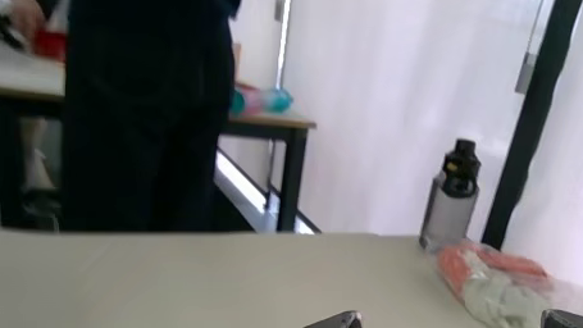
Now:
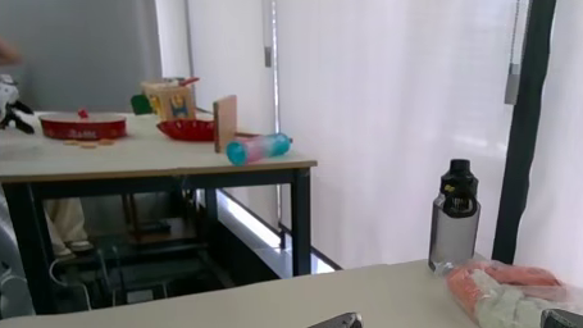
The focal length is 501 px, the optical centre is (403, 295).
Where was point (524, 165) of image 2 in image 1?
[526, 156]
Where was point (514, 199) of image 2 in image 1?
[511, 187]
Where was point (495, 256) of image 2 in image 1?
[485, 240]
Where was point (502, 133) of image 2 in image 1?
[509, 122]
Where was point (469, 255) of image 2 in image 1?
[461, 236]
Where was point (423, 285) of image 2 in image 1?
[412, 260]
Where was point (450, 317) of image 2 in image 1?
[436, 294]
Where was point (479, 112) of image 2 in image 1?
[489, 97]
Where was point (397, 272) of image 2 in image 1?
[387, 243]
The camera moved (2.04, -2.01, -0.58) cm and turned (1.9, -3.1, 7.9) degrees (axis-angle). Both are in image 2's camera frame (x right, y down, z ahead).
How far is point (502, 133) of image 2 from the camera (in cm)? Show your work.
In image 1: (509, 122)
Lens distortion: small
With the camera's turn undone = (509, 122) rotated by (-1.9, 3.1, -7.9) degrees = (512, 124)
Parallax in x = 512 − 502 = 10 px
Pixels from centre = 512 − 403 = 109 px
Depth = (focal length × move right − pixels from centre × move ahead) ÷ parallax = (501 × 2.04 − 109 × (-0.58)) ÷ 10 = (1022.04 − (-63.22)) ÷ 10 = 1085.26 ÷ 10 = 108.5 cm
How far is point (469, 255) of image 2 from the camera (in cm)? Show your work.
In image 1: (461, 236)
Lens distortion: small
With the camera's turn undone = (461, 236) rotated by (-1.9, 3.1, -7.9) degrees = (481, 243)
Parallax in x = 481 − 469 = 12 px
Pixels from centre = 481 − 403 = 78 px
Depth = (focal length × move right − pixels from centre × move ahead) ÷ parallax = (501 × 2.04 − 78 × (-0.58)) ÷ 12 = (1022.04 − (-45.24)) ÷ 12 = 1067.28 ÷ 12 = 88.9 cm
